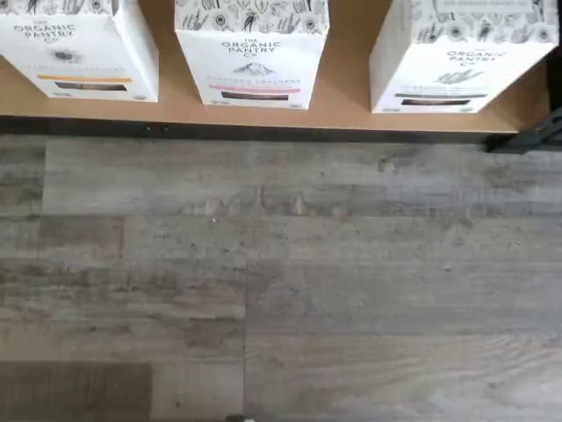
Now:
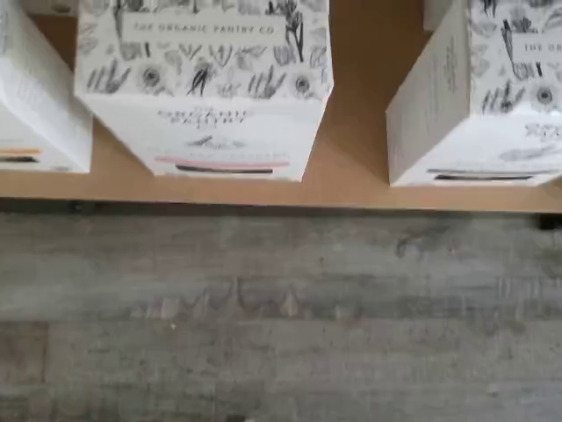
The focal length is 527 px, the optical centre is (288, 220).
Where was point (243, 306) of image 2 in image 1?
[265, 207]
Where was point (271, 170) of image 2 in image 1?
[287, 97]
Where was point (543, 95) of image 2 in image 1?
[455, 31]
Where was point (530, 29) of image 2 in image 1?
out of view
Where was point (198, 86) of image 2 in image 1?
[248, 26]
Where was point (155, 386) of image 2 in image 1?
[202, 261]
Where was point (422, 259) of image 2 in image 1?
[397, 174]
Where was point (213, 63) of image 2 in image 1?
[257, 12]
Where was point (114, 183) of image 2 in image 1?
[175, 110]
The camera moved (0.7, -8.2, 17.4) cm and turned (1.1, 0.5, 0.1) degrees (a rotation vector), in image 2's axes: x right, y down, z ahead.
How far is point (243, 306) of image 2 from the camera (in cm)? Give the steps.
Match in image 1: (265, 207)
Lens distortion: small
Without the rotation = (265, 207) rotated by (-1.1, -0.5, -0.1) degrees = (260, 217)
Shift in y = 217 − 306 = -89 px
Pixels from centre = 217 − 220 = -3 px
Depth = (focal length × move down − pixels from centre × move ahead) ÷ shift = (527 × (-8.2) − (-3) × 17.4) ÷ (-89) = (-4321.4 − (-52.2)) ÷ (-89) = -4269.2 ÷ (-89) = 48.0 cm
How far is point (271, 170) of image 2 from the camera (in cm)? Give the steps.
Match in image 1: (287, 97)
Lens distortion: small
Without the rotation = (287, 97) rotated by (-1.1, -0.5, -0.1) degrees = (282, 108)
Shift in y = 108 − 170 = -62 px
Pixels from centre = 108 − 220 = -112 px
Depth = (focal length × move down − pixels from centre × move ahead) ÷ shift = (527 × (-8.2) − (-112) × 17.4) ÷ (-62) = (-4321.4 − (-1948.8)) ÷ (-62) = -2372.6 ÷ (-62) = 38.3 cm
